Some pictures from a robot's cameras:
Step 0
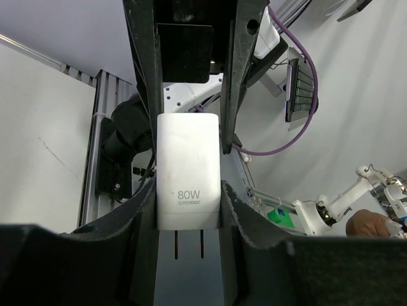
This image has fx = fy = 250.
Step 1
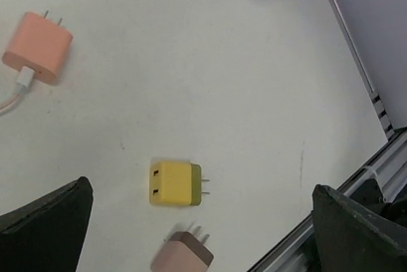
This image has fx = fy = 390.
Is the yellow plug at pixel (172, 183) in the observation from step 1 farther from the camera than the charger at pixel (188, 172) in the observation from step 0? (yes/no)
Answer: yes
